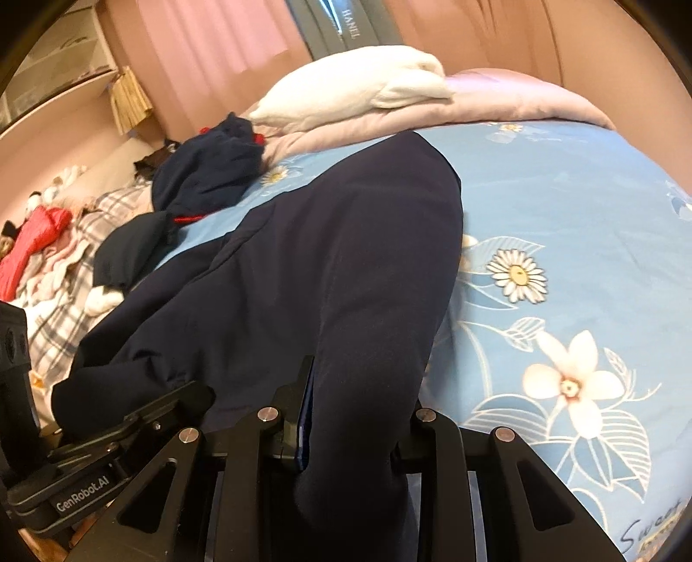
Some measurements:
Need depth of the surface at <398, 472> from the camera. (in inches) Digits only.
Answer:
2.7
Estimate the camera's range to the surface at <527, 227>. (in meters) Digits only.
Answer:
0.244
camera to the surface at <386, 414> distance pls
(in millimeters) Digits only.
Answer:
76
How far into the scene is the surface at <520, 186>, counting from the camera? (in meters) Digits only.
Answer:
0.294
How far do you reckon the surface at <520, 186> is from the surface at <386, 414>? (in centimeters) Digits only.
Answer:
37.7
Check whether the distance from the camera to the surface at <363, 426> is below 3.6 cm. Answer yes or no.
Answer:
No
